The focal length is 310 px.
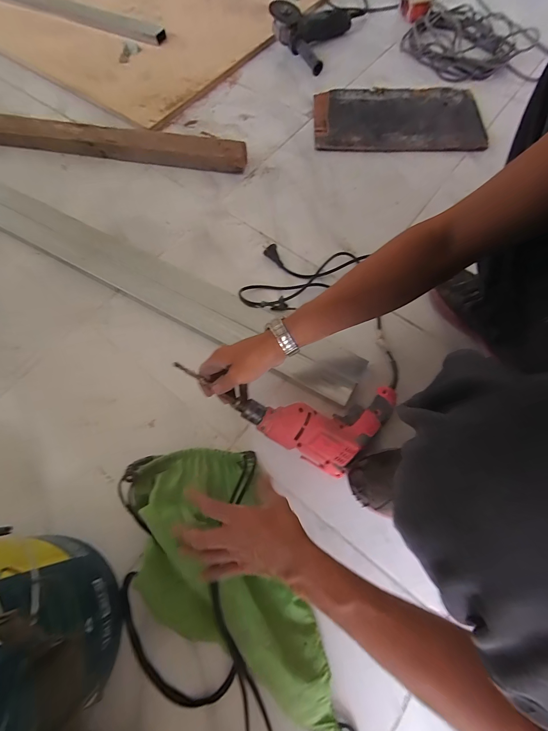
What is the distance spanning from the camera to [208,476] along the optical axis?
50.1 cm

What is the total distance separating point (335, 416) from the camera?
527mm

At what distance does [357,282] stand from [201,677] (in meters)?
0.583

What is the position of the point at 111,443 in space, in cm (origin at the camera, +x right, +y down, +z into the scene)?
(-29.0, 13.8, 55.6)

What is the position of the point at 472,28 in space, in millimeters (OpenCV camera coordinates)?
(602, -1025, 949)

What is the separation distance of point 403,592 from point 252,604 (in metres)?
0.221

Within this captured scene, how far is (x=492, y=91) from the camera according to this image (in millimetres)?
896

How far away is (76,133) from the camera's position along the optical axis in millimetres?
799

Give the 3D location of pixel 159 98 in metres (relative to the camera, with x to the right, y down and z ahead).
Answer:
(-0.322, -0.749, 0.876)

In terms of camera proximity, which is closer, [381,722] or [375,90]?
[381,722]

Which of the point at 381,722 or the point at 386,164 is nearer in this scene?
the point at 381,722

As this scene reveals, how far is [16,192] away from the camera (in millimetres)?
761

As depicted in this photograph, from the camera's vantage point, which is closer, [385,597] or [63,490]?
[385,597]

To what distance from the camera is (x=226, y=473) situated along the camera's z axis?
0.504 m

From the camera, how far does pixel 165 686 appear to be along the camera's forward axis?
437 millimetres

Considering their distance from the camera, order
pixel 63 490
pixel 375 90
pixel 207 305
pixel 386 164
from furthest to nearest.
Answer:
pixel 375 90, pixel 386 164, pixel 207 305, pixel 63 490

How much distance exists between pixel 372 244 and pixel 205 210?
405mm

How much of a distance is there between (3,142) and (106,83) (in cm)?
33.9

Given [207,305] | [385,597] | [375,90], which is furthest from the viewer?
[375,90]

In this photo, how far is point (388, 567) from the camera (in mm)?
468

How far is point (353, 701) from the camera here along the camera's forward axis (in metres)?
0.448

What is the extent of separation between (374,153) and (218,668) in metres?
1.088

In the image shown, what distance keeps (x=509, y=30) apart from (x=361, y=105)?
0.546 m
